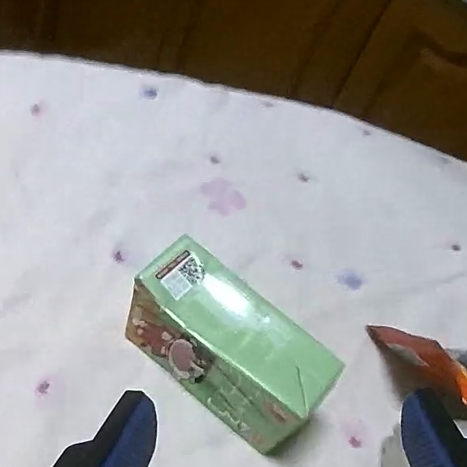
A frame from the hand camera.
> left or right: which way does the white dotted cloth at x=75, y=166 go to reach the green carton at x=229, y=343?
right
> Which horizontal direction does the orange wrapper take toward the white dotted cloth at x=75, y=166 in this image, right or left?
left
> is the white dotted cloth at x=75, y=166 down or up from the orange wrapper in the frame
up
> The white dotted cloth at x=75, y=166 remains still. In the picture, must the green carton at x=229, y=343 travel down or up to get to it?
up
